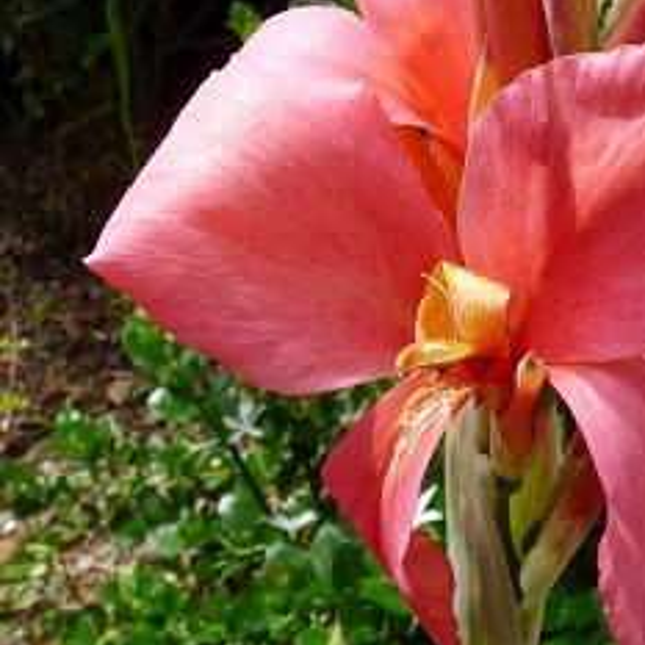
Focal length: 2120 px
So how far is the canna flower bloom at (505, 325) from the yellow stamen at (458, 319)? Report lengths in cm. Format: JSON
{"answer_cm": 0.7}
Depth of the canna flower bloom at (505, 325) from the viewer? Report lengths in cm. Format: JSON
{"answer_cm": 30.4}
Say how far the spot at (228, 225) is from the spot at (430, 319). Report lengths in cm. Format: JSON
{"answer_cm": 3.2}
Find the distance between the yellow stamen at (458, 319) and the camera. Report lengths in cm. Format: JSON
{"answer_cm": 30.4}
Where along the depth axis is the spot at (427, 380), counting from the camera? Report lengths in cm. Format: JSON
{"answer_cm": 31.0}
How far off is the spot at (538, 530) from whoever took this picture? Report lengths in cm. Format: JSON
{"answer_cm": 32.3}
